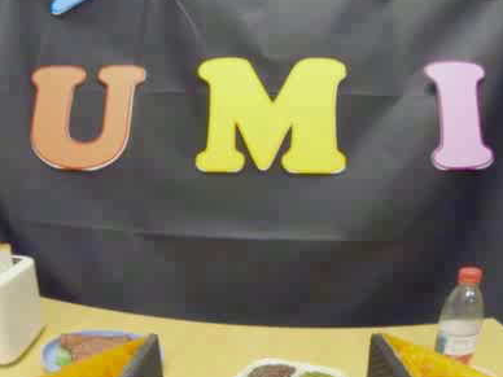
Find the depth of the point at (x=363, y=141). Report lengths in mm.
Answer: 960
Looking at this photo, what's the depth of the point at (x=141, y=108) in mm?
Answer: 973
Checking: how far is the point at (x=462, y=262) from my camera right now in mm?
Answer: 941
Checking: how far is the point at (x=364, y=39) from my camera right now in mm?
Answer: 961
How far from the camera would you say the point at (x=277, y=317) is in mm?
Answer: 962
